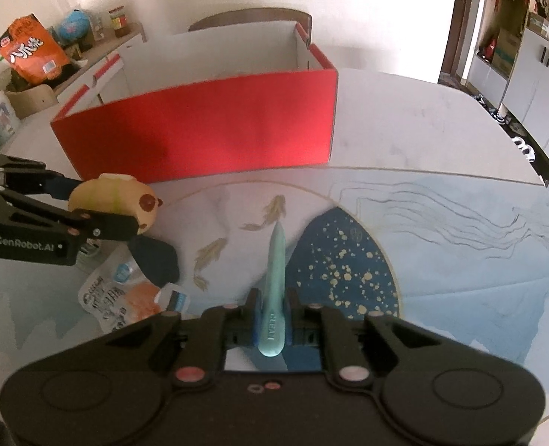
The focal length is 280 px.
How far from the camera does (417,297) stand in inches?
7.69

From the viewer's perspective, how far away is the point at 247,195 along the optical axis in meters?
0.266

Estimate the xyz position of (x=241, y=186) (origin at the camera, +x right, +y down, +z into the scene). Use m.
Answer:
(-0.032, -0.036, 0.274)

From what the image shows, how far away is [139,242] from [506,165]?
18.86 inches

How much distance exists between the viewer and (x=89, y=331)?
0.184 m

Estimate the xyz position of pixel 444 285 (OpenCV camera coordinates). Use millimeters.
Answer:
(143, 52, 199)

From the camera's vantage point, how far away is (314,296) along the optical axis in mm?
202

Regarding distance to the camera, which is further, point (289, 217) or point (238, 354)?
point (289, 217)

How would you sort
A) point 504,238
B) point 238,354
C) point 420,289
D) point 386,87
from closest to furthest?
point 238,354
point 420,289
point 504,238
point 386,87

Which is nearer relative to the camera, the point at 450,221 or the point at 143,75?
the point at 450,221

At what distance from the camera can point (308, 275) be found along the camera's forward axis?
21.3cm

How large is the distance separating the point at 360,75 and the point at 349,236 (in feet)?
1.163

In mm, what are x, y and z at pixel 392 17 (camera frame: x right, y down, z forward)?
(471, -827, 814)

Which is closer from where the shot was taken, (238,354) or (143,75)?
(238,354)

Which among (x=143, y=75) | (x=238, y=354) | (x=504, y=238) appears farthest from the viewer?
(x=143, y=75)

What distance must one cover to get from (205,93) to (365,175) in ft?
0.581

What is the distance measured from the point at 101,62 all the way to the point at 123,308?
34.93 inches

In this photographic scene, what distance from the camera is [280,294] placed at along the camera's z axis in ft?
0.453

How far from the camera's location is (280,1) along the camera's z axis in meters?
0.812

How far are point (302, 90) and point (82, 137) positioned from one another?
0.213 meters

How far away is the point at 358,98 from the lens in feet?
1.244

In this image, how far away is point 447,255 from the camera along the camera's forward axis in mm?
216

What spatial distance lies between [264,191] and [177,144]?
0.096m
